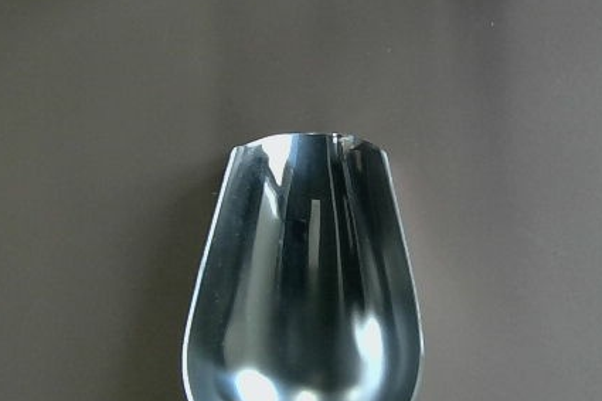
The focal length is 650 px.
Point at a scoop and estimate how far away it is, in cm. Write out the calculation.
Location: (305, 337)
Opposite edges: (186, 330), (419, 330)
Span in the image = 419 - 186 = 233 px
True span ≈ 9.7 cm
Depth = focal length · true span / span in the image = 650 · 9.7 / 233 = 27.1 cm
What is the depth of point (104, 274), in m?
0.314
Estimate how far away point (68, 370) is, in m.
0.311
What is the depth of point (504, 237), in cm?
30.2
